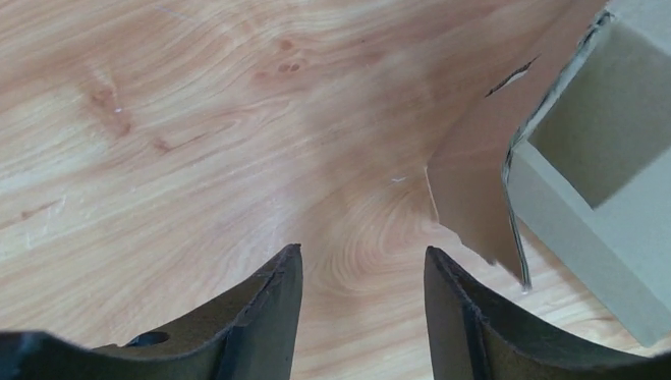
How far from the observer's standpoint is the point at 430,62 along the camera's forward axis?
8.51 inches

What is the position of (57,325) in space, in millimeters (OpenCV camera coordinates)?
(-141, 69, 231)

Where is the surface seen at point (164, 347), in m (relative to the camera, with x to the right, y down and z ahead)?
(-0.026, 0.024, 0.067)

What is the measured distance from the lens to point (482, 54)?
0.706 feet

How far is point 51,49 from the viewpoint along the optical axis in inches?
8.71

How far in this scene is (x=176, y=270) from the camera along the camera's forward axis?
0.227 m

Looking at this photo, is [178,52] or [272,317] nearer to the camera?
[272,317]

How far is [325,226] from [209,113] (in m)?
0.080

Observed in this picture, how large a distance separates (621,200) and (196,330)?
0.224m

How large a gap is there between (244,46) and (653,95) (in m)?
0.178

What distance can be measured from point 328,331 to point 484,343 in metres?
0.163

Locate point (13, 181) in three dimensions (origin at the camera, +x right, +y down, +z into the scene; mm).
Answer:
(-158, -4, 226)

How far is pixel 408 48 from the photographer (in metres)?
0.216

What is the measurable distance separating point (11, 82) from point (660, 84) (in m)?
0.263

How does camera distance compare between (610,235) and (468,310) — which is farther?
(610,235)

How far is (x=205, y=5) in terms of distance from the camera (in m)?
0.218

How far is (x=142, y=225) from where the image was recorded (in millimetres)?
226

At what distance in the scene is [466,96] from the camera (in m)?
0.217

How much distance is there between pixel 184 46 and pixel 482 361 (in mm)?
201

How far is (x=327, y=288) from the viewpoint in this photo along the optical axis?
8.88 inches
